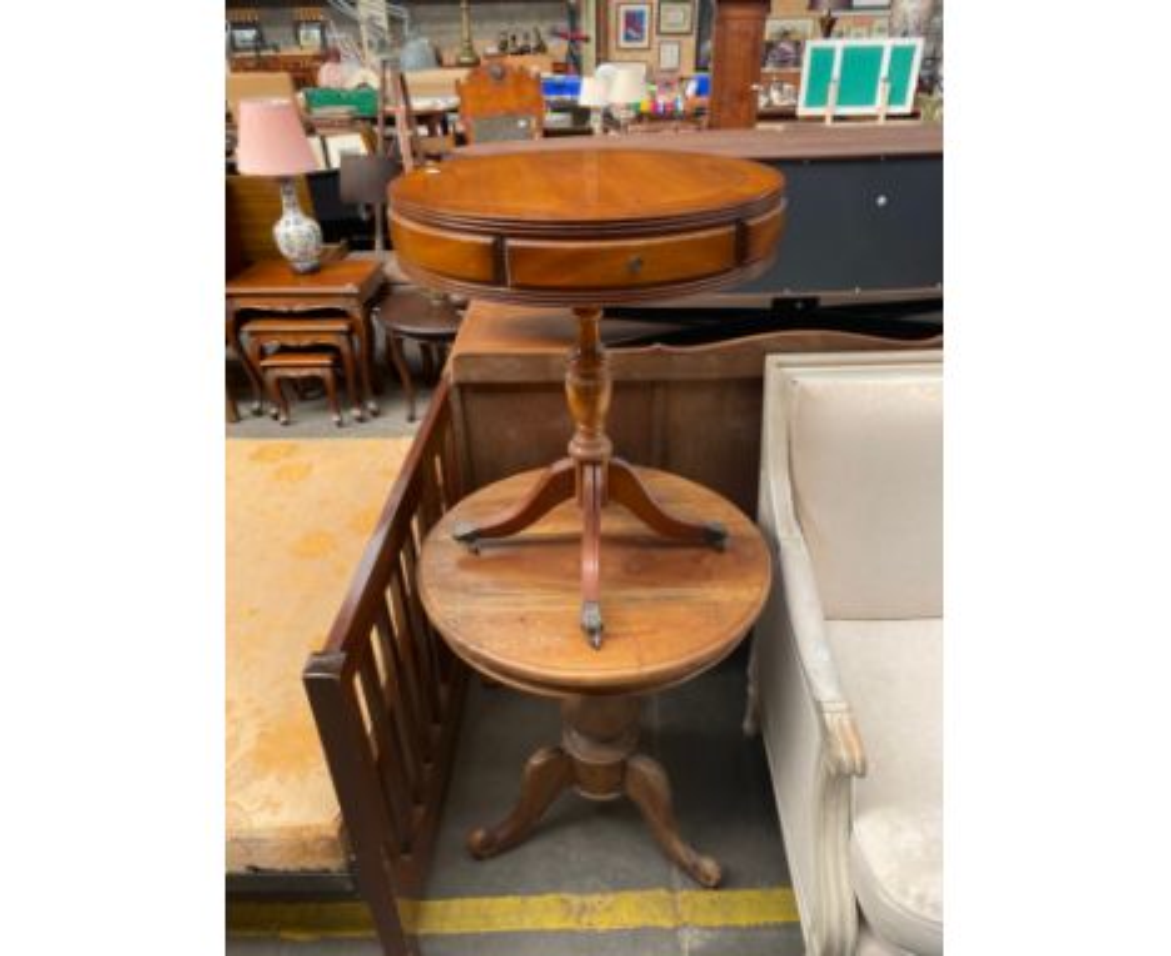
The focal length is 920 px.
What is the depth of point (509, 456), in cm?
189.5
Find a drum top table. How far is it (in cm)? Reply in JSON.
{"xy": [589, 269], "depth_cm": 100.5}
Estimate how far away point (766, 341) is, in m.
1.674
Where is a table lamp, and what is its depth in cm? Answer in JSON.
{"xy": [281, 161], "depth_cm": 305.8}
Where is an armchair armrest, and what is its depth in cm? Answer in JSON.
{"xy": [814, 641], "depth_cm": 140.8}
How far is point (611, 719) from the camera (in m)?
1.627
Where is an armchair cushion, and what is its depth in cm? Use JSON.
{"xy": [869, 491], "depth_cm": 163.4}
